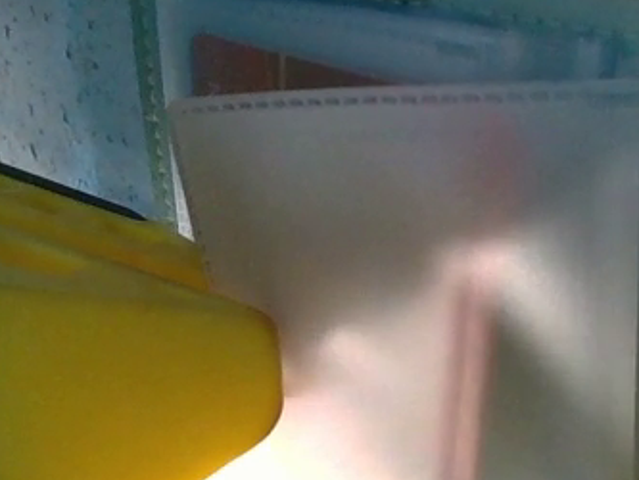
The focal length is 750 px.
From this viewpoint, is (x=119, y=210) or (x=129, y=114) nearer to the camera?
(x=119, y=210)

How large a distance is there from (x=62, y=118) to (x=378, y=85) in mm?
112

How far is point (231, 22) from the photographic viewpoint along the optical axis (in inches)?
4.44

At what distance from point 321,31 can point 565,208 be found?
1.64 inches

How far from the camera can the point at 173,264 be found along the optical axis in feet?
0.363

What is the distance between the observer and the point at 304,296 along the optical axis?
0.102 m

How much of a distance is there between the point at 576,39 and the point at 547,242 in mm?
21

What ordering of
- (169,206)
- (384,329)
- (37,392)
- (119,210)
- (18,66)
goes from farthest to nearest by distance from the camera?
1. (18,66)
2. (169,206)
3. (119,210)
4. (384,329)
5. (37,392)

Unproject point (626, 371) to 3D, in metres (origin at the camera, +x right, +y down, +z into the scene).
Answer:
(0.032, 0.014, 0.075)

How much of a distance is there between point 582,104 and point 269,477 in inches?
3.19

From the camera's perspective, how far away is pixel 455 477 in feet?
0.312

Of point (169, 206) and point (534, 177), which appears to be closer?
point (534, 177)

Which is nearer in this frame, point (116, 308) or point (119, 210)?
point (116, 308)

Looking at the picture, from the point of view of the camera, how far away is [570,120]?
7.2cm

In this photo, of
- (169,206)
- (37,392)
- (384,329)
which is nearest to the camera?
(37,392)

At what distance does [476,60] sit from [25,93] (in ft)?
0.473

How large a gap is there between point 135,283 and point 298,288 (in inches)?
0.92

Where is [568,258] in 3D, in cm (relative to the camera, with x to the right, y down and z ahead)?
(2.6, 0.2, 7.6)

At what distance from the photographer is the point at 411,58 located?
87mm

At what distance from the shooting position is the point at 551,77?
0.248 feet

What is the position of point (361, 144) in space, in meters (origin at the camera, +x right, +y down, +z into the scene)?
(0.005, -0.011, 0.089)

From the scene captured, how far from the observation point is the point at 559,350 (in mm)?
79

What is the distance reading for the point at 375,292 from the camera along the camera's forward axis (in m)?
0.095
